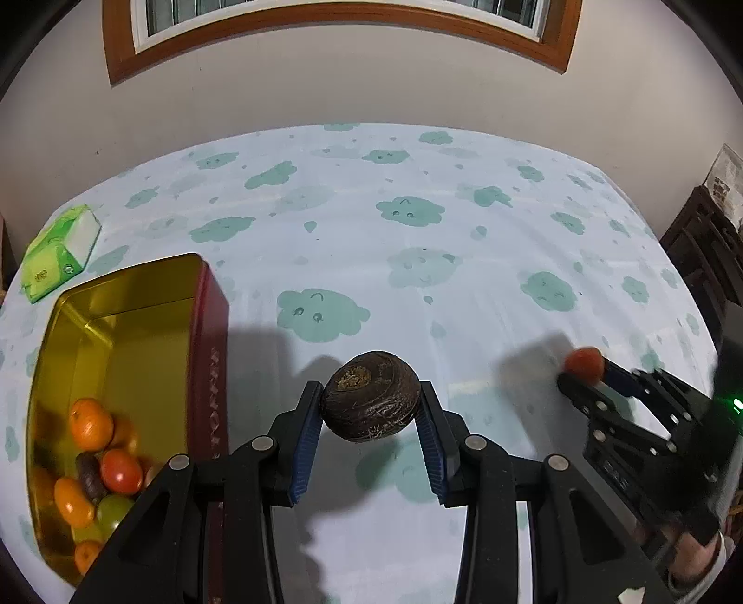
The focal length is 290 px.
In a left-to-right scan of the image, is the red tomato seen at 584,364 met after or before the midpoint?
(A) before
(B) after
B
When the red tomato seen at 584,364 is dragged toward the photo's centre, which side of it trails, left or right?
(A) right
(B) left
A
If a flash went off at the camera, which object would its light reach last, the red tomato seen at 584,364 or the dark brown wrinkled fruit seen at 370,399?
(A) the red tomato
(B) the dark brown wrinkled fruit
A
